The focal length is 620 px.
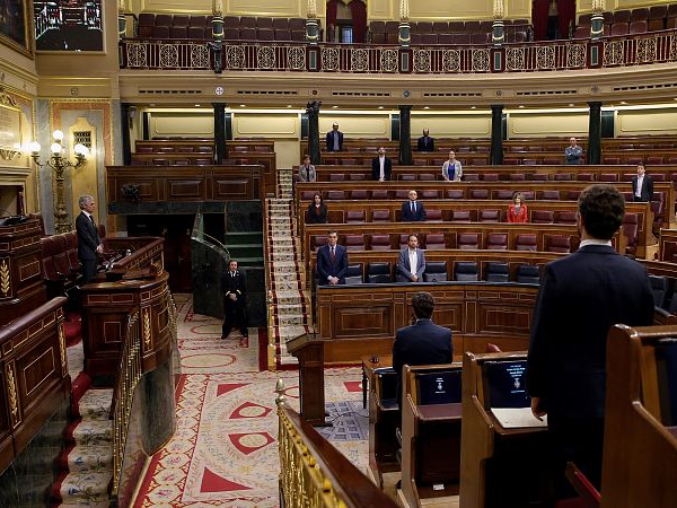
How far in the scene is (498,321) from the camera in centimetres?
773

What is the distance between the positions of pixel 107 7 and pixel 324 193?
21.4 ft

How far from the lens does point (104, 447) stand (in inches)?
169

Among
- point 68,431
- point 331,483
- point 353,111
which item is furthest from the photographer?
point 353,111

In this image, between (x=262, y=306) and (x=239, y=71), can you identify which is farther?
(x=239, y=71)

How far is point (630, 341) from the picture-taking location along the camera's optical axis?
53.1 inches

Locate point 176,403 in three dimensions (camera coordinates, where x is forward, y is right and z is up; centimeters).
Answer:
(639, -165, -153)

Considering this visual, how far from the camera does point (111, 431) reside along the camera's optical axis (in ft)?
14.2

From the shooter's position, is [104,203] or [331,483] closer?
[331,483]

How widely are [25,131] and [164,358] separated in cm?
848

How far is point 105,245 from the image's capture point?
9168 millimetres

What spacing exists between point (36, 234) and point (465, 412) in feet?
15.4

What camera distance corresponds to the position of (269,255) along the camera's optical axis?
1007 cm

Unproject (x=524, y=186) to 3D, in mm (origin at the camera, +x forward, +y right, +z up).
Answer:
(10679, 3277, 1185)

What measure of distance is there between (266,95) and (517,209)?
23.5 ft

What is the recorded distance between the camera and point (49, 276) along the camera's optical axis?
22.9 feet

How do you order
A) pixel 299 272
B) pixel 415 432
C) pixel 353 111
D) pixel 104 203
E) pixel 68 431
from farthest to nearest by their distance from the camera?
pixel 353 111, pixel 104 203, pixel 299 272, pixel 68 431, pixel 415 432

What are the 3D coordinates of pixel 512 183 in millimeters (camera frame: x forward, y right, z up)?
(10715, 3085, 1247)

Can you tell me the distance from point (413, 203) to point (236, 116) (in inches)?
339

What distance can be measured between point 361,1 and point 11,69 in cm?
886

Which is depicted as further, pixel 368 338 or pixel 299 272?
pixel 299 272

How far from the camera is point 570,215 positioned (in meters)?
9.29

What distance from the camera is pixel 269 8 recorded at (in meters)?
16.7
